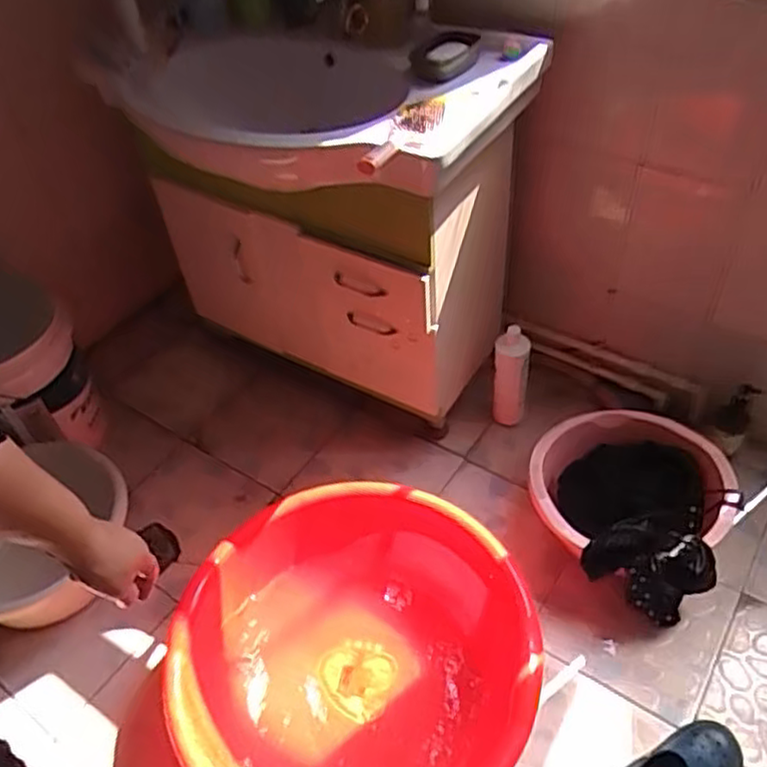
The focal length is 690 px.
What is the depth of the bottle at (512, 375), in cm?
156.2
